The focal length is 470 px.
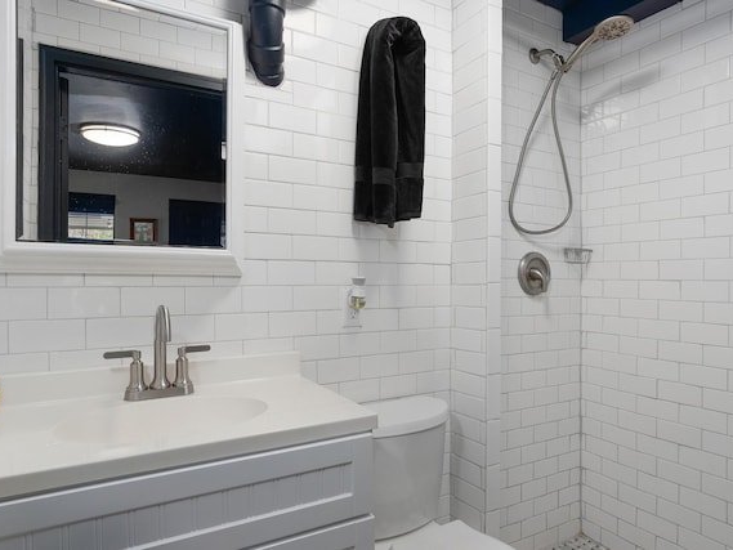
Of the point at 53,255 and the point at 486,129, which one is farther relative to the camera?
the point at 486,129

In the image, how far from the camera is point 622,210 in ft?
6.90

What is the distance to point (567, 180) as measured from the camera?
212 cm

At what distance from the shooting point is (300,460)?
3.35 feet

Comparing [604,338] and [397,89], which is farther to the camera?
[604,338]

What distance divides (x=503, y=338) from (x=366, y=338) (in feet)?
2.18

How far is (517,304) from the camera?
2.06m

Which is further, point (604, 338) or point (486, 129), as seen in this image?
point (604, 338)

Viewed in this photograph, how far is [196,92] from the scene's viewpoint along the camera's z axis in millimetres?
1425

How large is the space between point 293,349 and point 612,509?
1.67 meters

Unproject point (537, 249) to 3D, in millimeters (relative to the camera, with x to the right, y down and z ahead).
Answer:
(787, -118, 2132)

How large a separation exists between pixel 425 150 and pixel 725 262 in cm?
121

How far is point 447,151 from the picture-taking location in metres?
1.91

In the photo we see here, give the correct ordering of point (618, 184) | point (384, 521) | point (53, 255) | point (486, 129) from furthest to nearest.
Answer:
point (618, 184), point (486, 129), point (384, 521), point (53, 255)

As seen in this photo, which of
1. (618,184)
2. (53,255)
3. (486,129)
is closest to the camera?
(53,255)

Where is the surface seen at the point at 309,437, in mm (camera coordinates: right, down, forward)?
(-125, 359, 1038)

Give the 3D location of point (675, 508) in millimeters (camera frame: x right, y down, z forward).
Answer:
(1254, 946, 1872)

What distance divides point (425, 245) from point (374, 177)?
40 cm

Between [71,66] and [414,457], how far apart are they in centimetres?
151

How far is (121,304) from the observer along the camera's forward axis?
1.34 metres

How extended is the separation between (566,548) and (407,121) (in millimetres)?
2006

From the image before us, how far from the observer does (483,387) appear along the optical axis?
5.77 ft

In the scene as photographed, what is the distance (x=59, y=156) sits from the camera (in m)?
1.26
